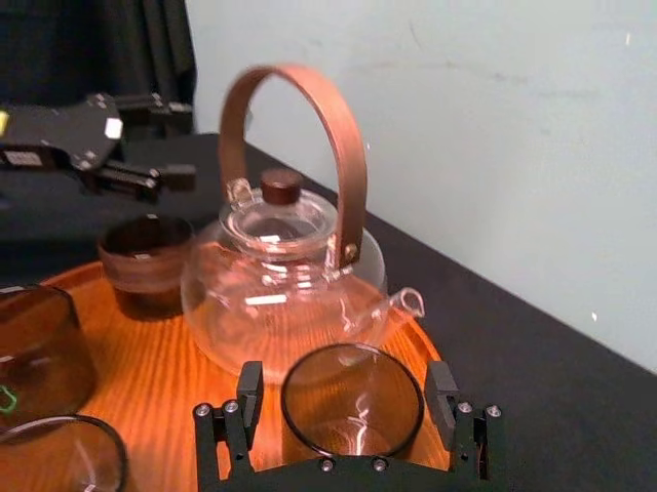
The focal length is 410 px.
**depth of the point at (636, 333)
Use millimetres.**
Roughly 305 millimetres from the viewpoint.

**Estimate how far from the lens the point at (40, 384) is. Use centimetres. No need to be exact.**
22 centimetres, roughly.

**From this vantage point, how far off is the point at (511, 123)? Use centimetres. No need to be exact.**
Estimated at 34 centimetres.

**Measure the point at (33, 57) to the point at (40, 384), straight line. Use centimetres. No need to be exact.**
About 80 centimetres.

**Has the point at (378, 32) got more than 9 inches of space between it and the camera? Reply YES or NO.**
YES

